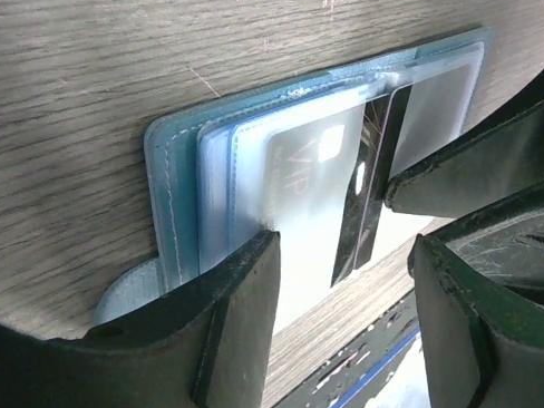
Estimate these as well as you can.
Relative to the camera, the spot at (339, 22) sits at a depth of 5.2 in.
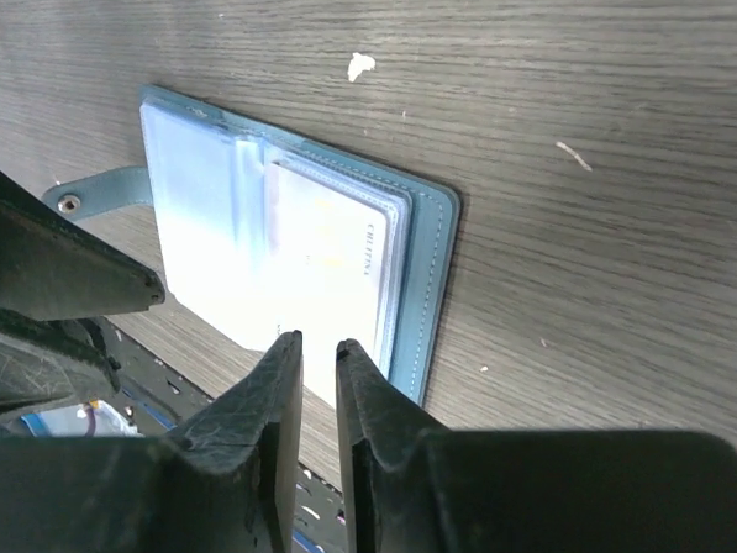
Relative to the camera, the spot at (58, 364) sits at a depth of 5.6 in.
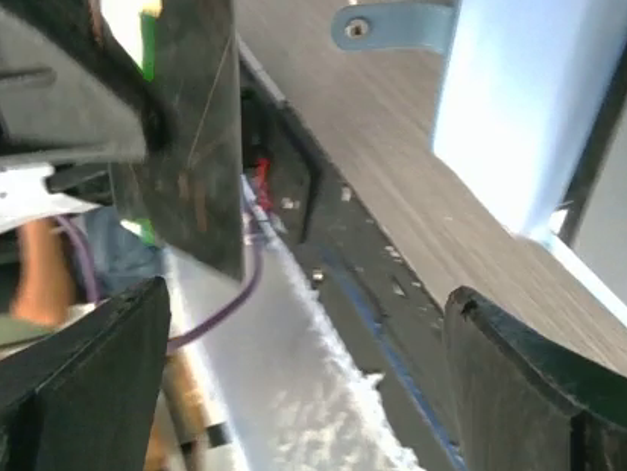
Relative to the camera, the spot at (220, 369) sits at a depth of 30.8 in.
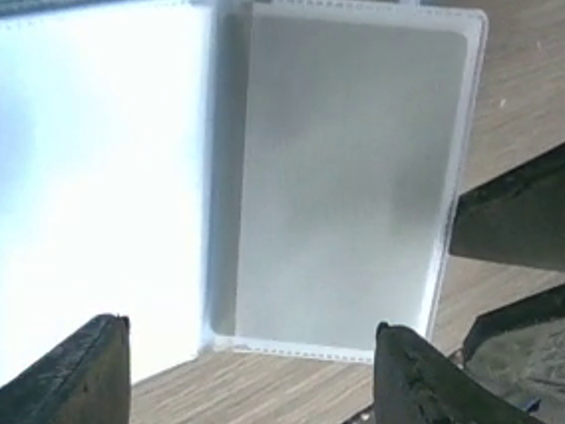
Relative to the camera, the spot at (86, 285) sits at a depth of 7.5 in.
